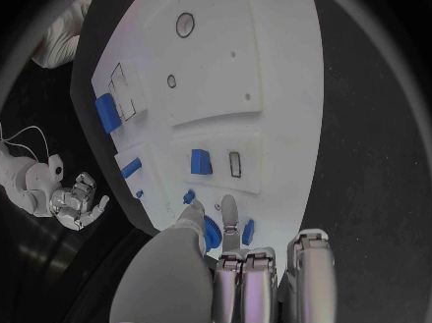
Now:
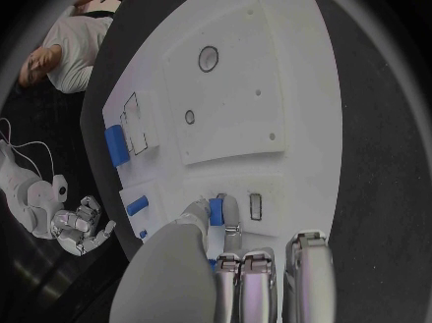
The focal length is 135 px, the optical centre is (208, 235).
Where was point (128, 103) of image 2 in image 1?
[114, 73]
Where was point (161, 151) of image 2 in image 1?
[149, 115]
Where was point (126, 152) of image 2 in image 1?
[117, 118]
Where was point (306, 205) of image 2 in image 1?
[285, 165]
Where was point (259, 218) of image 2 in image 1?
[239, 175]
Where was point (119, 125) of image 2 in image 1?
[108, 93]
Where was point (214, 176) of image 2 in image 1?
[197, 135]
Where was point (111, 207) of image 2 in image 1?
[109, 172]
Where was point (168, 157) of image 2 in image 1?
[156, 120]
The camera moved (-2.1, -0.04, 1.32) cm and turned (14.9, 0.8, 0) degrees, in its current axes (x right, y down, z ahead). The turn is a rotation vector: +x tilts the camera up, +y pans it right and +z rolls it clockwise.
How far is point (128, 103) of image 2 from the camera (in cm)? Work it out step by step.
In image 1: (114, 73)
Lens distortion: too large to triangulate
Estimated depth ≈ 13.6 cm
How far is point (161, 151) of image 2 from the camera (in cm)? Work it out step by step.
In image 1: (149, 115)
Lens distortion: too large to triangulate
Estimated depth ≈ 17.1 cm
